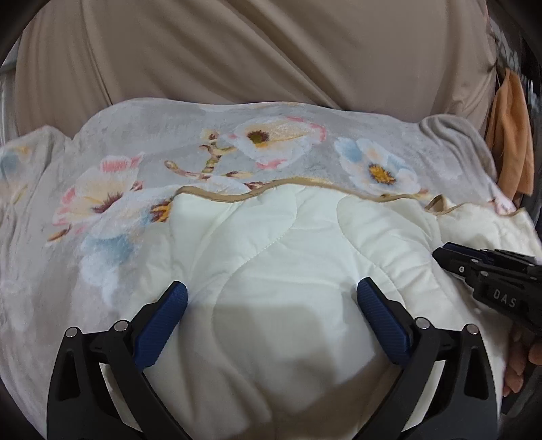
Find which of the spot at (301, 370) and the beige cloth backdrop at (271, 51) lies farther from the camera.
the beige cloth backdrop at (271, 51)
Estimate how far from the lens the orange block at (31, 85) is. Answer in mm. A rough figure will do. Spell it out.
no orange block in view
Need the closer of the spot at (160, 196) and the spot at (218, 162) to the camera.
the spot at (160, 196)
Does this frame include the cream quilted garment? Reply YES or NO.
YES
